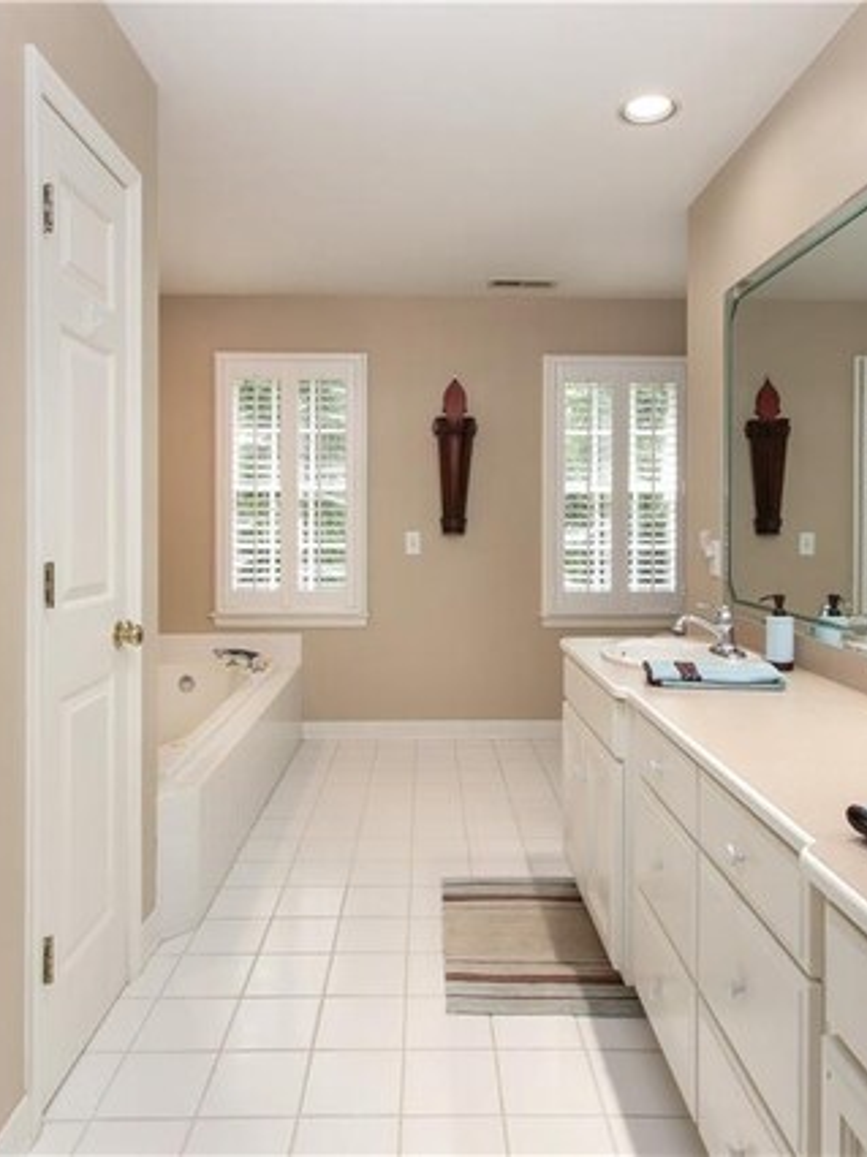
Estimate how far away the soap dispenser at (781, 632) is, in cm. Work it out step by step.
Opposite edges: (779, 593), (779, 669)
Real size ≈ 21.6 cm
Apparent size = 669 − 593 = 76 px
Focal length ≈ 840 px
Depth = focal length × real size ÷ apparent size = 840 × 21.6 ÷ 76 = 238.7 cm
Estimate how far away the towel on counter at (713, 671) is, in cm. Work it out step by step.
Opposite edges: (643, 672), (784, 674)
Real size ≈ 35.2 cm
Apparent size = √((784 − 643)² + (674 − 672)²) = 141 px
Depth = focal length × real size ÷ apparent size = 840 × 35.2 ÷ 141 = 209.7 cm
